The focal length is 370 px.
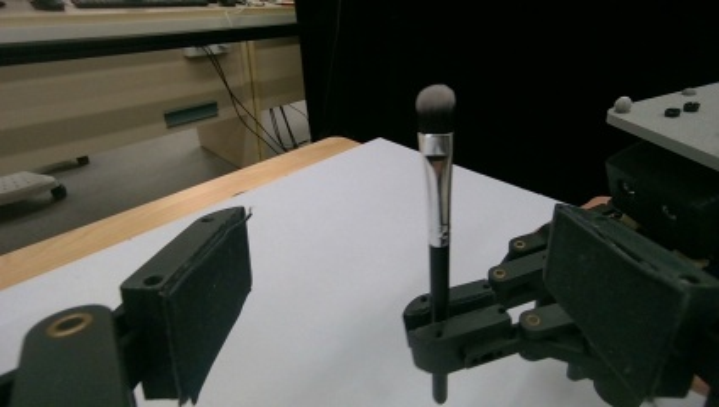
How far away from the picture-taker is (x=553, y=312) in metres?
0.143

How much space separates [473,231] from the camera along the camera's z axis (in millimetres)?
404

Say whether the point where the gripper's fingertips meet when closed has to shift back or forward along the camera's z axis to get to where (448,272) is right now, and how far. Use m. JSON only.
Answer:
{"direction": "forward", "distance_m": 0.029}

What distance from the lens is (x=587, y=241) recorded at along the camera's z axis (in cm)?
7.9

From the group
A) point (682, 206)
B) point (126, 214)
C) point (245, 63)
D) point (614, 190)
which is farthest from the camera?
point (245, 63)

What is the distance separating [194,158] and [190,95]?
62.0 centimetres

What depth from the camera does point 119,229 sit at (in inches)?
16.64

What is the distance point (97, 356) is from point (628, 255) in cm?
9.1

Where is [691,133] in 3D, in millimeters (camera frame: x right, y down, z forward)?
(120, -26, 132)

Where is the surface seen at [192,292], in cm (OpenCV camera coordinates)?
(-3.2, 1.7, 6.9)

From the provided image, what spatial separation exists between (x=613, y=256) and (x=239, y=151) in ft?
6.188

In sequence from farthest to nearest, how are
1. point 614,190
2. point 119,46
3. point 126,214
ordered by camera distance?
point 119,46, point 126,214, point 614,190

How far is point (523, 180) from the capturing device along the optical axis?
48.02 inches

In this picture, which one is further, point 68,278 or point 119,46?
point 119,46

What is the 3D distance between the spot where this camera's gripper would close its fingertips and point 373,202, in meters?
0.337

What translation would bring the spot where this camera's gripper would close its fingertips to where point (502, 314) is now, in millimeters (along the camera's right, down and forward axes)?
(47, 36, 32)

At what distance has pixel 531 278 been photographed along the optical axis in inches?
6.56

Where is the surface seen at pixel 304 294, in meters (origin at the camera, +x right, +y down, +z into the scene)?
(-0.048, 0.078, 0.319)

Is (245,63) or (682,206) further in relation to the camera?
(245,63)

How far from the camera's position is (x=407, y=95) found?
1483mm

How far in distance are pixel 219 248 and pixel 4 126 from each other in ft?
4.688

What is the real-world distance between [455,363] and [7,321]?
0.344 meters

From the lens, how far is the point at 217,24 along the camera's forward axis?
1309 mm

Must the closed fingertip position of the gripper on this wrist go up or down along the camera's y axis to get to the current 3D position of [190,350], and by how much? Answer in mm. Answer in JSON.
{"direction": "down", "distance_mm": 20}

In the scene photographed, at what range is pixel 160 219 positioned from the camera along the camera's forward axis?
443mm

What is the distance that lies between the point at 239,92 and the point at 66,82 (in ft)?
1.941

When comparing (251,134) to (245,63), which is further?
(251,134)
